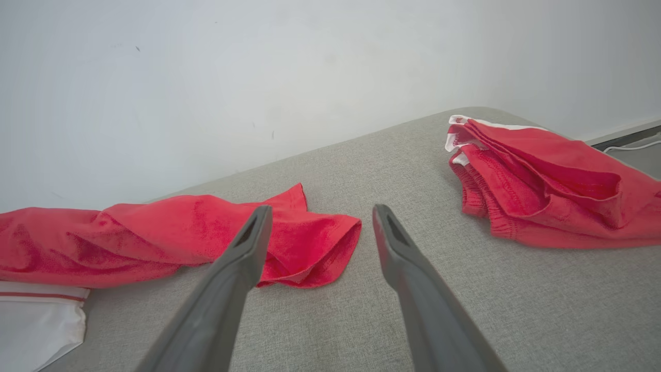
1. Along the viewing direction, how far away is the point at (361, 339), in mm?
176 millimetres.
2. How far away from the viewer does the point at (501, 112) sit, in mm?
425 millimetres.
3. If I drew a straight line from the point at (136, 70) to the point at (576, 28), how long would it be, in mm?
947 millimetres.
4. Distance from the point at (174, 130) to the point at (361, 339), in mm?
564 millimetres.
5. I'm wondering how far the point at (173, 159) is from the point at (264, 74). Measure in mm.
291 millimetres.
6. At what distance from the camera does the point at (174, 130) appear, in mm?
546 millimetres.
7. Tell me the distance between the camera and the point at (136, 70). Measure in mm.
479 millimetres.
